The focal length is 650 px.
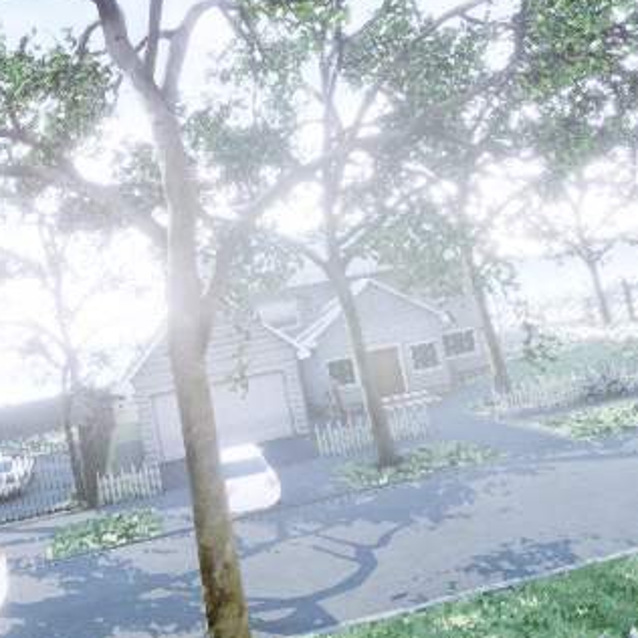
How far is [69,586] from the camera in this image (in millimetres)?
14043

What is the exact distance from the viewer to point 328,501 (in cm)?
1785

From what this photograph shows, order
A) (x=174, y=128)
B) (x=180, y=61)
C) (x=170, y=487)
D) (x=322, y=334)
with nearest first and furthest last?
(x=174, y=128) < (x=180, y=61) < (x=170, y=487) < (x=322, y=334)

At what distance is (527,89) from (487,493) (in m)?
9.45

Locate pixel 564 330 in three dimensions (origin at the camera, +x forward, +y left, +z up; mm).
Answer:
(46208, -15765, -593)

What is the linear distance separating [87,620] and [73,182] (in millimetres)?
8367

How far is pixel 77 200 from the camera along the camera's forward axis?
45.1 ft

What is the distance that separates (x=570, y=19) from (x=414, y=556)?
400 inches

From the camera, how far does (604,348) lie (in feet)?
125

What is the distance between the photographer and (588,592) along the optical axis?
36.0 feet

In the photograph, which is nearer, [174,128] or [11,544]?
[174,128]

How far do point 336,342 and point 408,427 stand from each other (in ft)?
24.4

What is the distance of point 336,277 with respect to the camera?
765 inches

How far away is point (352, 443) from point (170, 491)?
20.7 ft

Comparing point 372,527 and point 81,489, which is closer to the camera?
point 372,527

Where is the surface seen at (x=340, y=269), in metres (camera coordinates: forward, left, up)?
(19.89, -0.51, 1.53)

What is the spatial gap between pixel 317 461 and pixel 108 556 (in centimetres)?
819

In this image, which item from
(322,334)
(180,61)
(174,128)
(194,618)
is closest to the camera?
(174,128)

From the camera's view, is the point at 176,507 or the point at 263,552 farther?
the point at 176,507

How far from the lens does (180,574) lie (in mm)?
13912

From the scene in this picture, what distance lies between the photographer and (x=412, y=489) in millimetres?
17802

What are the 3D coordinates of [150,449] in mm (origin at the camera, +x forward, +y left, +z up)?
(22505, 6063, -4599)

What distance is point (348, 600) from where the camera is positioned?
1174 cm
